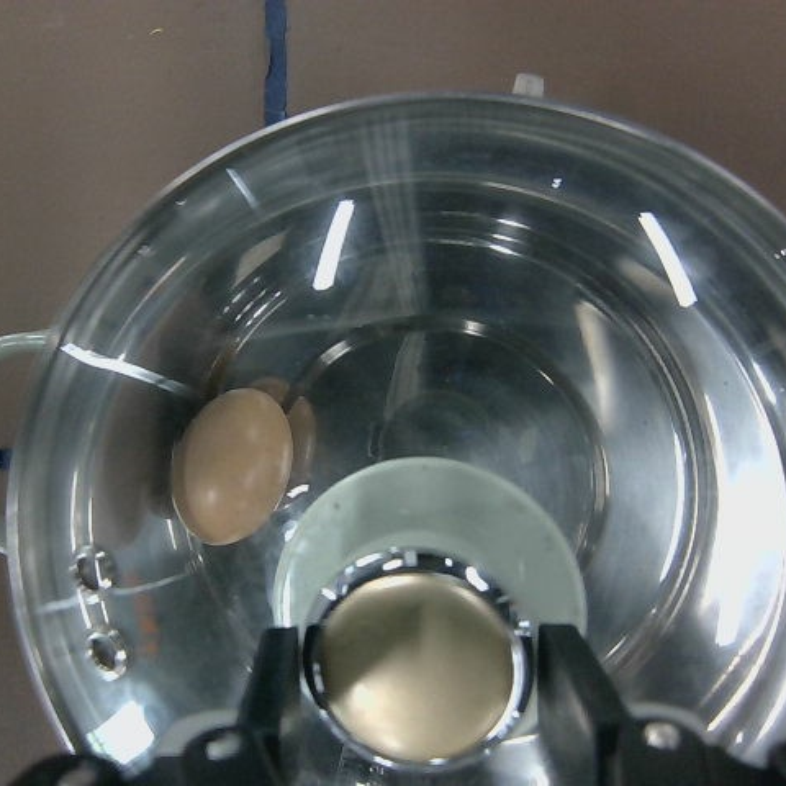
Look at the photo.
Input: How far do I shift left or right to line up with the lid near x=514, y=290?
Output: 0.042 m right.
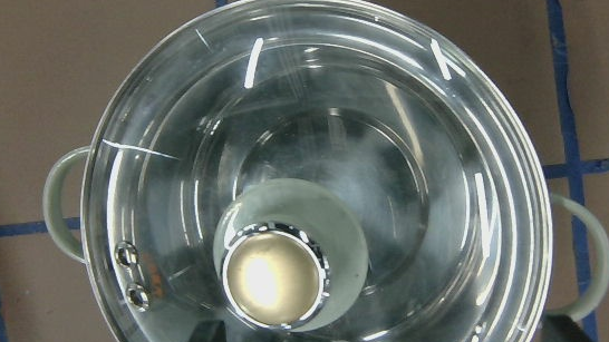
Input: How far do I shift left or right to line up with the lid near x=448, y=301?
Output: 0.052 m right.
